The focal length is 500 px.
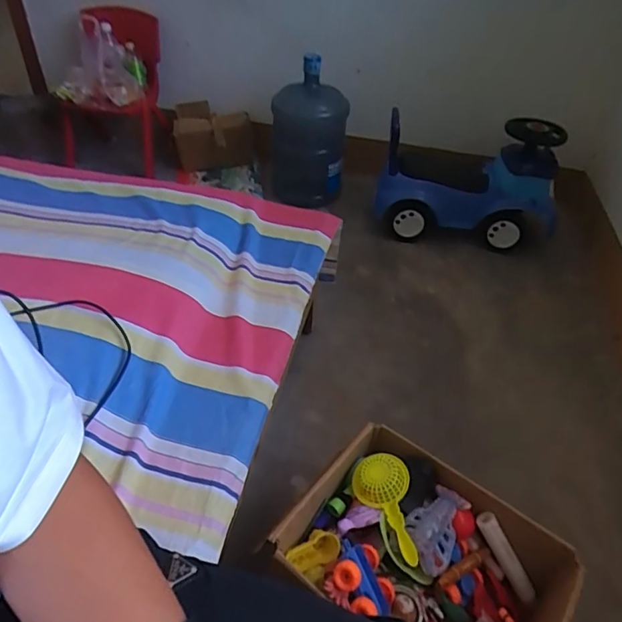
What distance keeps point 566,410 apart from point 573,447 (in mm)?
85

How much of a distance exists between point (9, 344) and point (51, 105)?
1.73 meters

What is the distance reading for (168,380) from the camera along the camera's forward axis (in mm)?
729

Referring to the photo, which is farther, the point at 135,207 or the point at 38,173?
the point at 38,173

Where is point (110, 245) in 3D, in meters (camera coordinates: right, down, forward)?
(-0.357, -0.117, 0.883)

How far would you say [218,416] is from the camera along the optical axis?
0.71 m

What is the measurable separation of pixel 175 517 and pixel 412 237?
1.19 meters

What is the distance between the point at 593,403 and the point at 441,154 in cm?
91.6

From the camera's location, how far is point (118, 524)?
1.108ft

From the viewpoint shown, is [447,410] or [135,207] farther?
[447,410]

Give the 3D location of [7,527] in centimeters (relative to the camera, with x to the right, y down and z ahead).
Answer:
(-18.6, 13.3, 30.4)

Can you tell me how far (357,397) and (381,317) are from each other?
284 millimetres

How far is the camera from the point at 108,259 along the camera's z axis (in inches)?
33.81

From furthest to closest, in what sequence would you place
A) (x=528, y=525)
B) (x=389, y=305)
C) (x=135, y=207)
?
1. (x=389, y=305)
2. (x=135, y=207)
3. (x=528, y=525)

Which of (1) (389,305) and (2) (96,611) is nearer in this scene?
(2) (96,611)

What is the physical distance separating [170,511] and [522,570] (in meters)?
0.53

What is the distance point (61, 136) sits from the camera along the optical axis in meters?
1.75

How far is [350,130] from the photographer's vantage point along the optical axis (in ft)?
6.51

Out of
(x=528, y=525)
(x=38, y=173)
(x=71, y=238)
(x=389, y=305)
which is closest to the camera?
(x=528, y=525)

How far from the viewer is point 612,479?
104.8cm

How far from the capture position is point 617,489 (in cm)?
104.0

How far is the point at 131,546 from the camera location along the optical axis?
0.33 metres

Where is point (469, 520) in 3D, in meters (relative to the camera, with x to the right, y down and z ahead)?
(0.236, 0.311, 0.738)
